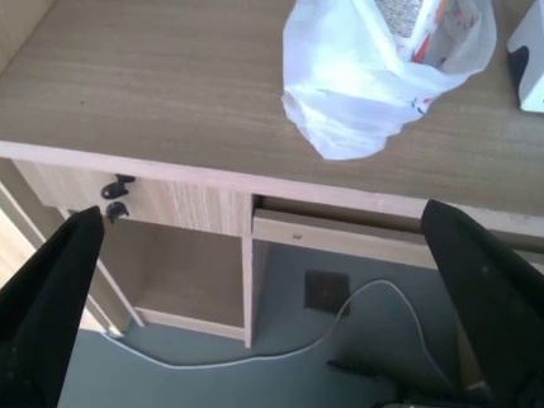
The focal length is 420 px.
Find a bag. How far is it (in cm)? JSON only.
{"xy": [358, 93], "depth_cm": 34.9}
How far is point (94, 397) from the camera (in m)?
1.01
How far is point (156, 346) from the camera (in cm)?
106.6
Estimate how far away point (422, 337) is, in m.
1.05
